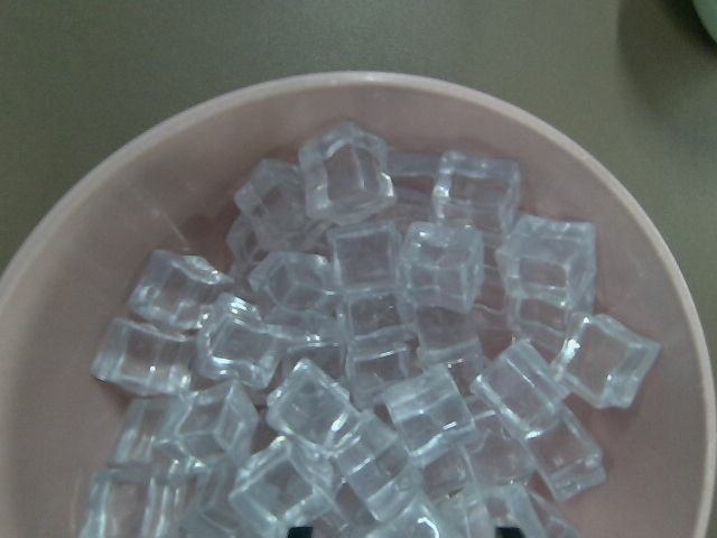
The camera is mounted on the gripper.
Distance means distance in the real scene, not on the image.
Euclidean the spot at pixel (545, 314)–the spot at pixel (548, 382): 0.024 meters.
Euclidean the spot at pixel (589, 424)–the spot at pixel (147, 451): 0.155 meters.
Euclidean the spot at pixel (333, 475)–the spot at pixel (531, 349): 0.080 meters.
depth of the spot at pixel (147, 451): 0.166 meters.
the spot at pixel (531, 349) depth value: 0.182 meters.
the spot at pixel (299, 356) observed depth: 0.175 meters.
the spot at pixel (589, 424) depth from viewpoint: 0.191 meters.
